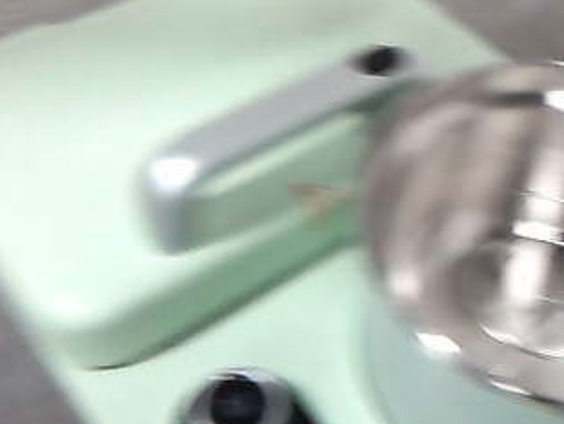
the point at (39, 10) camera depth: 581 mm
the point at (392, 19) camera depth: 427 mm
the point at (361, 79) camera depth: 342 mm
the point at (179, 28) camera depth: 426 mm
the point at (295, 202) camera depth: 349 mm
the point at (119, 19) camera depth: 433 mm
